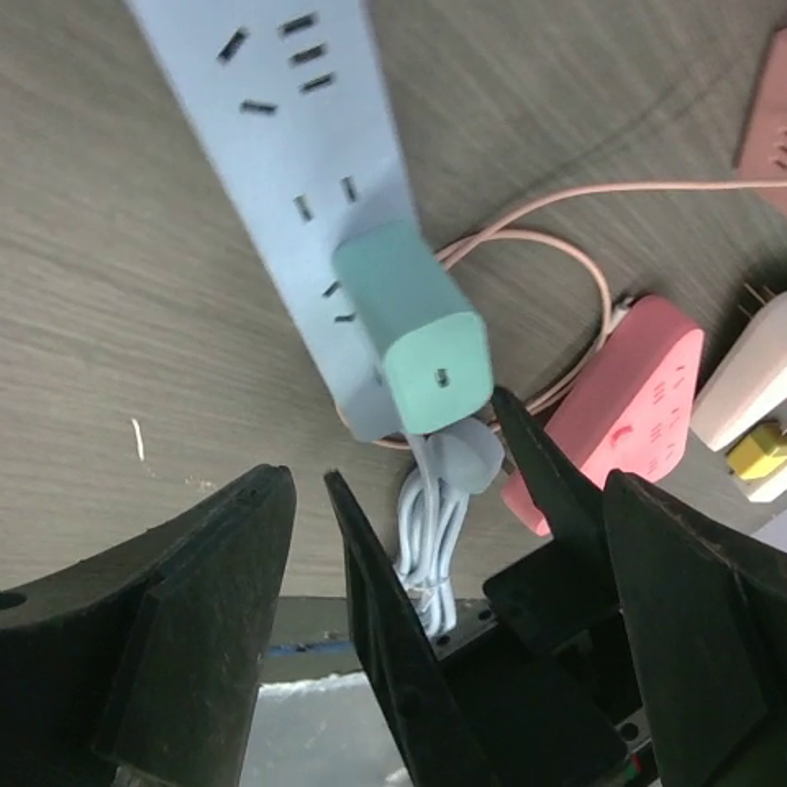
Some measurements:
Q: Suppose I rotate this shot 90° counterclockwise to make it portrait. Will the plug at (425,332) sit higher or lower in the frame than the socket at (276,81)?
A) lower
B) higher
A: B
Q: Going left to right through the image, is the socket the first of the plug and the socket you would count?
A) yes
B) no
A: A
